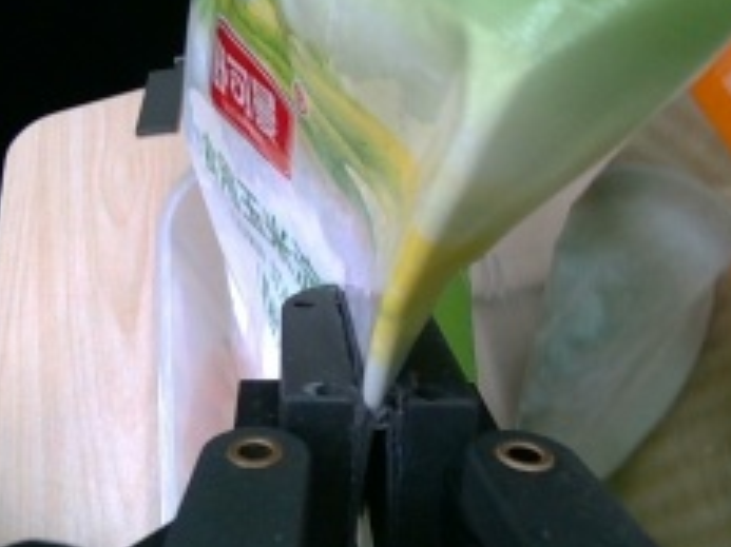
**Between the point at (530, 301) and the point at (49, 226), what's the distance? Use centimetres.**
21.6 centimetres.

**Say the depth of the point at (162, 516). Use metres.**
0.226 metres.

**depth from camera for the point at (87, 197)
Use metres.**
0.315 metres.

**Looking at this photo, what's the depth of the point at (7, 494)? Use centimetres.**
23.8 centimetres.

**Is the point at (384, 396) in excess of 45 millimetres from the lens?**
Yes.

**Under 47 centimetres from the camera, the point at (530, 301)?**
Yes.

